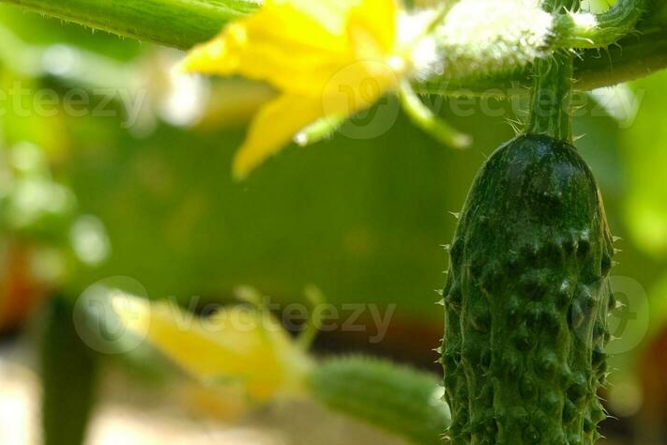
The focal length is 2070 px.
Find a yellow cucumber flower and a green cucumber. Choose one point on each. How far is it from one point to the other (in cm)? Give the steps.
Yellow cucumber flower: at (219, 345), depth: about 37.3 cm
Green cucumber: at (531, 433), depth: about 26.4 cm
Gap across the image: about 5.8 cm
Depth gap = 37.3 - 26.4 = 10.9 cm
Total distance = sqrt(gap across the image^2 + depth gap^2) = sqrt(5.8^2 + 10.9^2) = 12.3 cm
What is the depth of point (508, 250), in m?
0.265
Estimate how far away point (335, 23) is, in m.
0.266
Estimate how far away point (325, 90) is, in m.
0.271
